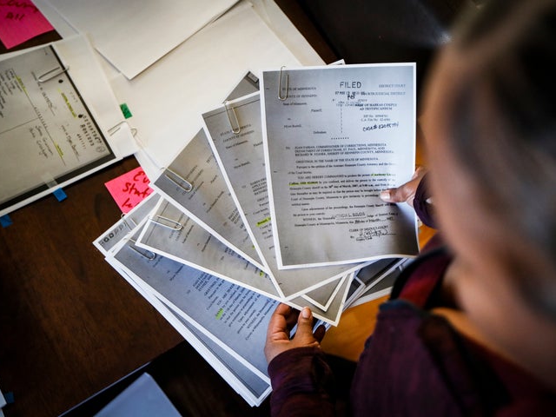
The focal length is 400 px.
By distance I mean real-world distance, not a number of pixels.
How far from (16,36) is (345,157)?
0.65m

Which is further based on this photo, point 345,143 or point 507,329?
point 345,143

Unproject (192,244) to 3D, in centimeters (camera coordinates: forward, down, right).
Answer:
(64, 6, -14)

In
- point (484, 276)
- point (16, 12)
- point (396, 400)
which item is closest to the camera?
point (484, 276)

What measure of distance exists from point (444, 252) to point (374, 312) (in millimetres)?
378

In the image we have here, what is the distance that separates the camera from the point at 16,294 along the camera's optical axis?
2.16ft

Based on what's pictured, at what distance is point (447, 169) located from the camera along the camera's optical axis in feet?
0.86

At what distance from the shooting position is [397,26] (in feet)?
2.23

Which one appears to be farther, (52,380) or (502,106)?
(52,380)

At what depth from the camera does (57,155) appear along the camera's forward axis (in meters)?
0.71

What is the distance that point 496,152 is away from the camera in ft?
0.75

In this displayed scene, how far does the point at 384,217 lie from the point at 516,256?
428 mm

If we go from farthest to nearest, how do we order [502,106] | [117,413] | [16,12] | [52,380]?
1. [117,413]
2. [16,12]
3. [52,380]
4. [502,106]

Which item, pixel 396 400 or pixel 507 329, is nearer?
pixel 507 329

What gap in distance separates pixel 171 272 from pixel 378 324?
0.34 m

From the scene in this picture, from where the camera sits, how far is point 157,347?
669 millimetres

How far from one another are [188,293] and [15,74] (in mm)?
499

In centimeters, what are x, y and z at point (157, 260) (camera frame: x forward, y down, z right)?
(66, 8, -20)

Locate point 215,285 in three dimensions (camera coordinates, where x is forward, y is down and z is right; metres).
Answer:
(0.67, 0.13, -0.10)

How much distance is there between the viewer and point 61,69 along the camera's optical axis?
2.44 feet

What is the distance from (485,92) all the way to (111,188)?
643mm

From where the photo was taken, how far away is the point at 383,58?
76cm

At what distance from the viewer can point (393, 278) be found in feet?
2.33
